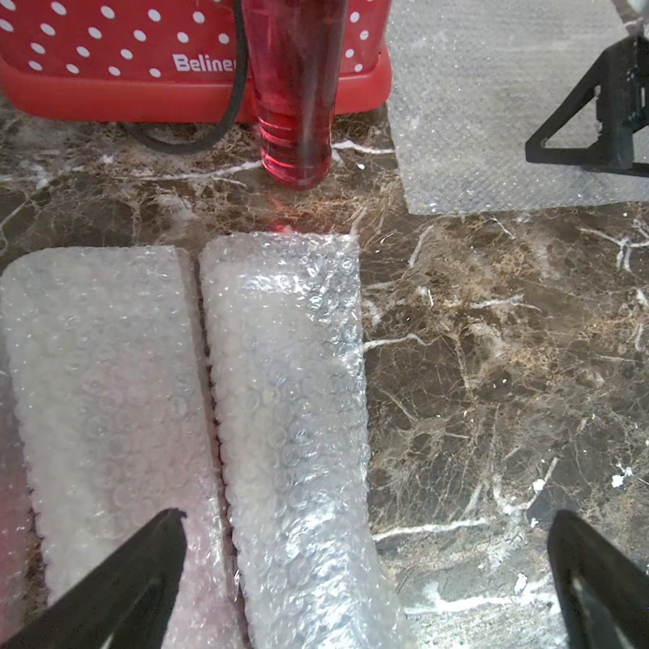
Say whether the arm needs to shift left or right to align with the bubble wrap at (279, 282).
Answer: left
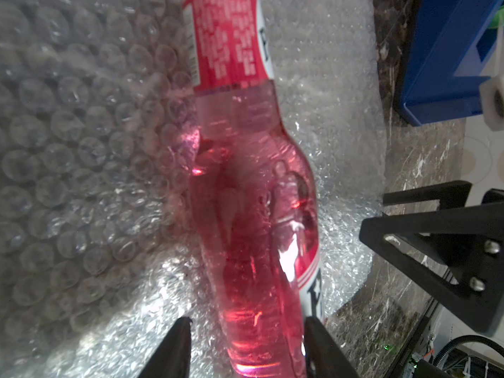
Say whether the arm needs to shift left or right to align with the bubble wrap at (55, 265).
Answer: left
